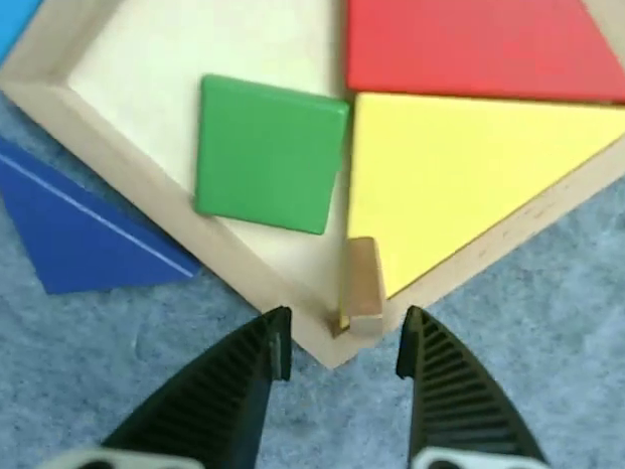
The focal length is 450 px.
Tell me how far it is between the spot at 244,99 and the spot at 99,200. (in cm) Roughly is fine.
Answer: 5
Tell me how far it is between the spot at 226,230 and the spot at 527,151. (in cm) Roughly is fine.
Answer: 8
Tell me how far it is between the spot at 274,298 and the spot at 136,205. (in cm) Roughly is fine.
Answer: 5
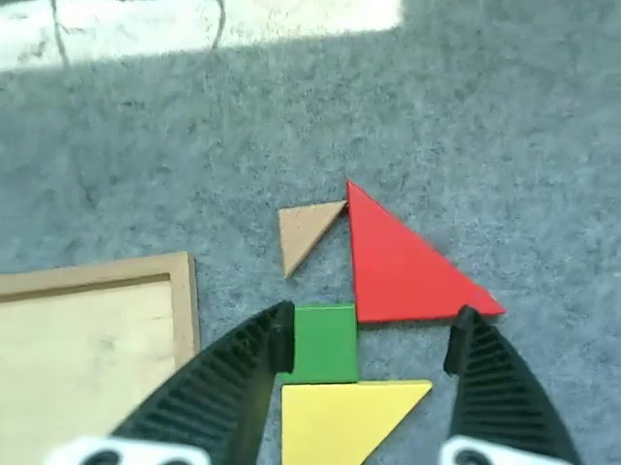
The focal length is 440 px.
Tell me how far it is between the spot at 74,44 and the spot at 139,238. (in cm) Roughly is fine.
Answer: 12
Tell me how far it is between the spot at 362,202 and the spot at 62,357. (in cm) Roughly is fine.
Answer: 17
Tell me how far it is between the spot at 151,272 and the spot at 225,178. (in cm) Roughly is fine.
Answer: 6
